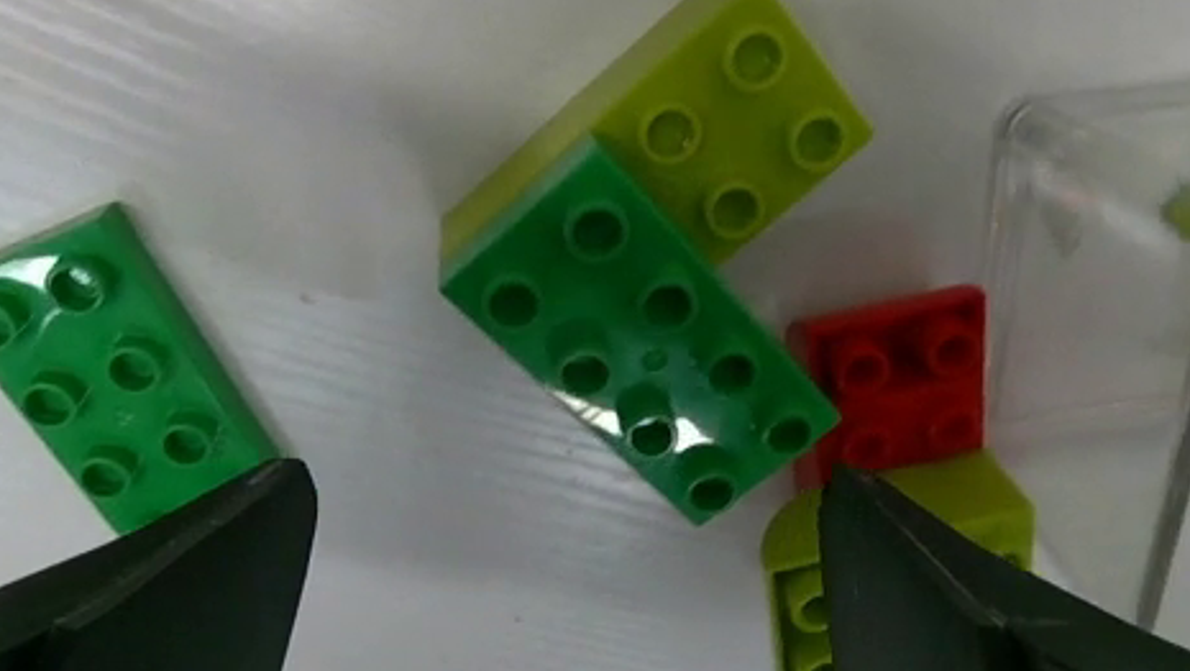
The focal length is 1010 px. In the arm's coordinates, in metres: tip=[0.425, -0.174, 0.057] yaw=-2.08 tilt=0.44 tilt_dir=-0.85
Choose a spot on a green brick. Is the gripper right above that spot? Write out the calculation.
Green brick: pixel (641, 352)
Going straight down, the gripper lands at: (518, 362)
Error right in the image ≈ 0.016 m
Error up in the image ≈ 0.016 m
Image right, in the arm's axes = (cos(yaw), sin(yaw)) = (cos(-2.08), sin(-2.08)) = (-0.487, -0.873)
Image up, in the arm's axes = (-sin(yaw), cos(yaw)) = (0.873, -0.487)
Move = error right * image right + error up * image up = 0.016 * (-0.487, -0.873) + 0.016 * (0.873, -0.487) = (0.006, -0.022) m
Target = tip + move = (0.425, -0.174) + (0.006, -0.022) = (0.431, -0.196) m
Length of the move = sqrt(0.006^2 + (-0.022)^2) = 0.023 m
Lined up (within 0.02 m)? 0.023 >= 0.02, so no
